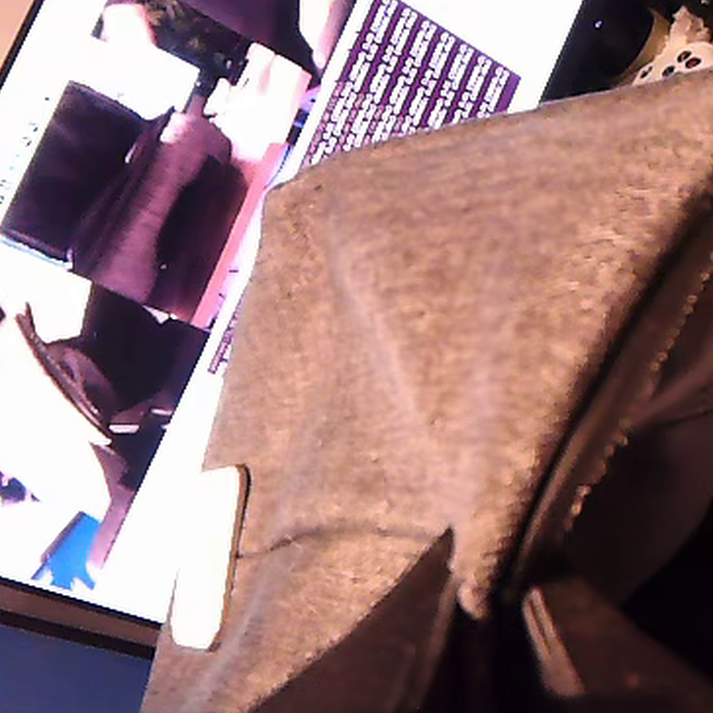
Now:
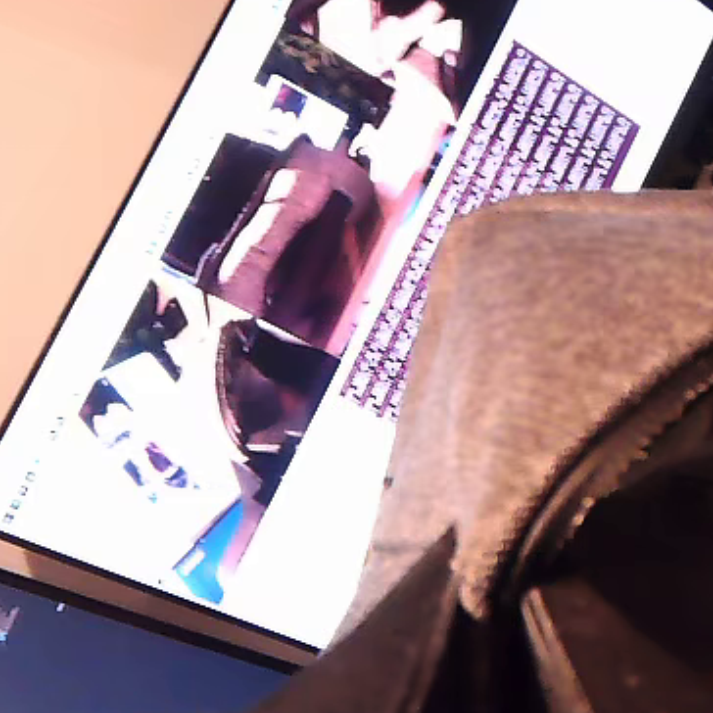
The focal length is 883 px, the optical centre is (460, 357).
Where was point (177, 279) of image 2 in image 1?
[21, 253]
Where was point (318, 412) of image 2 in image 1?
[188, 388]
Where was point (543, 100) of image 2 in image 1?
[414, 51]
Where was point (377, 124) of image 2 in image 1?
[233, 80]
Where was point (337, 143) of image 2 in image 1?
[190, 101]
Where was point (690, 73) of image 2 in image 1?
[570, 19]
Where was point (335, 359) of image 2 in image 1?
[204, 332]
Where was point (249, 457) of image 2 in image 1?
[112, 439]
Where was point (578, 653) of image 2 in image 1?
on the gripper
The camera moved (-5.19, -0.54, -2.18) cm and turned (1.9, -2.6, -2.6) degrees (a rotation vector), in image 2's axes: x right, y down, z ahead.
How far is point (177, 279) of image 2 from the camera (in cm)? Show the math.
In image 1: (21, 253)
Lens distortion: small
With the camera's turn undone = (21, 253) rotated by (-1.9, 2.6, 2.6) degrees = (76, 266)
Parallax in x = 76 − 177 = -101 px
Pixels from centre = 76 − 460 = -384 px
Depth = (focal length × move right − pixels from centre × move ahead) / parallax = (883 × (-5.19) − (-384) × (-2.18)) / (-101) = (-4582.77 − 837.12) / (-101) = -5419.89 / (-101) = 53.7 cm
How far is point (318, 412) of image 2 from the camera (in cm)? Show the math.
In image 1: (188, 388)
Lens distortion: small
With the camera's turn undone = (188, 388) rotated by (-1.9, 2.6, 2.6) degrees = (229, 405)
Parallax in x = 229 − 318 = -89 px
Pixels from centre = 229 − 460 = -231 px
Depth = (focal length × move right − pixels from centre × move ahead) / parallax = (883 × (-5.19) − (-231) × (-2.18)) / (-89) = (-4582.77 − 503.58) / (-89) = -5086.35 / (-89) = 57.2 cm
